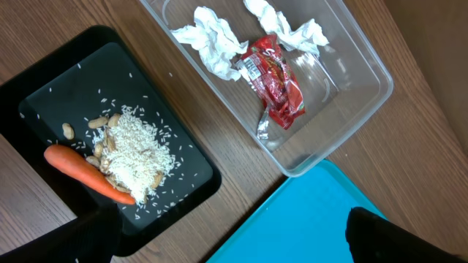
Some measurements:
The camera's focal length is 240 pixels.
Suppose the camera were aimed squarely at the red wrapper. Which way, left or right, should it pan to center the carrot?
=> Left
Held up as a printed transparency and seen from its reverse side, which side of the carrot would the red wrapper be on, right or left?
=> Left
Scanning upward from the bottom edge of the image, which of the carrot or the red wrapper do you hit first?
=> The carrot
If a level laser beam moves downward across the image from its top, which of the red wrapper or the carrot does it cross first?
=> The red wrapper
